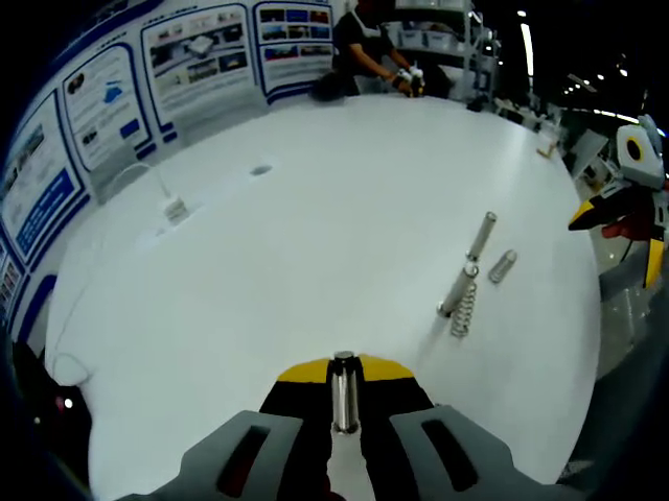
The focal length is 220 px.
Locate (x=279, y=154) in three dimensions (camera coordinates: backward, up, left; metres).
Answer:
(-0.421, 0.212, 0.124)

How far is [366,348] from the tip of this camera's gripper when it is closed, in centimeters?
4.7

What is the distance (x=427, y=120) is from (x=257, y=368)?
32.12 inches

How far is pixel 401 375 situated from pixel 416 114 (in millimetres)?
891

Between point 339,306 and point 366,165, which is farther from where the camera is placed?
point 366,165

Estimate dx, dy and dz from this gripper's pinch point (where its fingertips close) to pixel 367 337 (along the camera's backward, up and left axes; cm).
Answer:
(-4.8, -0.5, -1.9)

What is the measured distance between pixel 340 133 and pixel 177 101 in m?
1.705

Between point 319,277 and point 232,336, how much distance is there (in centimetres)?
9.7

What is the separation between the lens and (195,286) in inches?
8.01

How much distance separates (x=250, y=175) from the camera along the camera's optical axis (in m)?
0.365

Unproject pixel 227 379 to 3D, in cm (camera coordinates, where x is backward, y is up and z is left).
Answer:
(-14.1, -9.8, 8.9)

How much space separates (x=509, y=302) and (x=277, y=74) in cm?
239.9

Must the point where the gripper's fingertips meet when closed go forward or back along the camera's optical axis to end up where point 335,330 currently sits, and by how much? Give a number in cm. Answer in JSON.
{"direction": "forward", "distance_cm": 5.4}

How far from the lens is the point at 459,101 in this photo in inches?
59.36

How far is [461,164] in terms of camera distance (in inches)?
14.42

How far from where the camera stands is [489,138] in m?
0.539

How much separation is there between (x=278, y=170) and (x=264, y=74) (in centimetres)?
199.6

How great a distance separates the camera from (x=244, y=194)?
320mm

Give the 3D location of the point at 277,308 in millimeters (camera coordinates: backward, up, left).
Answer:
(-185, -46, 53)

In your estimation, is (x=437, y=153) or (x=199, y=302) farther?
(x=437, y=153)

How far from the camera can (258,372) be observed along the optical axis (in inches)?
5.78

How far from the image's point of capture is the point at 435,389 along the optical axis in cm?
12.9

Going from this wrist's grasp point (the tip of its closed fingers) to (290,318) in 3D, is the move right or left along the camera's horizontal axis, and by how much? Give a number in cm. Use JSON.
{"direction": "left", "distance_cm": 4.4}

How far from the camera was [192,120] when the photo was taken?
2.017 feet

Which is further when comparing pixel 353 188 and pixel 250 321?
pixel 353 188

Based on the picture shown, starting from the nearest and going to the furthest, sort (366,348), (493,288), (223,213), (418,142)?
(366,348)
(493,288)
(223,213)
(418,142)

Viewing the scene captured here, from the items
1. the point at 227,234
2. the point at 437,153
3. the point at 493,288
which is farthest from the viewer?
the point at 437,153
